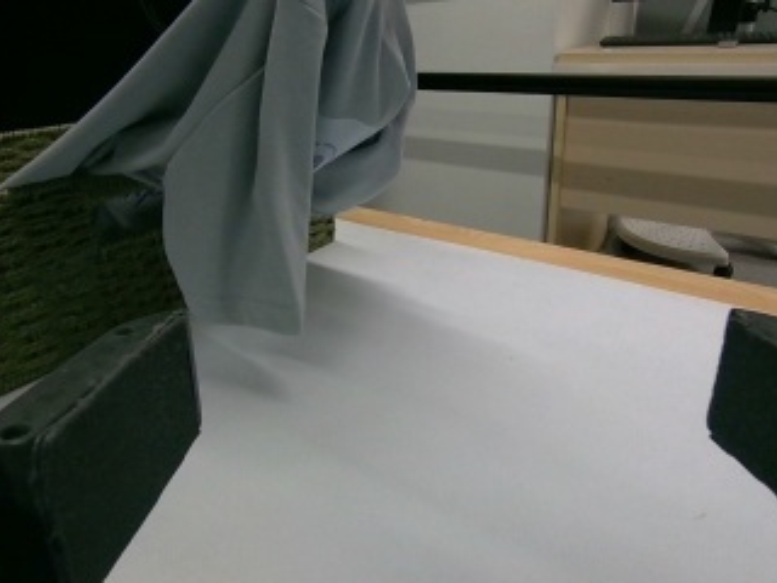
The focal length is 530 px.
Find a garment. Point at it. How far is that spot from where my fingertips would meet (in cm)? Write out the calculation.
Where the fingertips would meet: pixel (446, 321), depth ≈ 11.2 cm
Garment: pixel (258, 159), depth ≈ 28.0 cm
Ahead = object depth − fingertip depth = 28.0 − 11.2 = 16.8 cm
Right of the fingertips ≈ -8.6 cm
Down from the fingertips ≈ -7.7 cm
Distance = √(ahead² + right² + down²) = √(16.8² + (-8.6)² + (-7.7)²) = 20.4 cm
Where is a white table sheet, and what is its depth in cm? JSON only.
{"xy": [474, 402], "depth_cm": 30.6}
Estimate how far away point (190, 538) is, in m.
0.228
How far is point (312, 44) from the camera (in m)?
0.261
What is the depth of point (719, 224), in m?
1.339
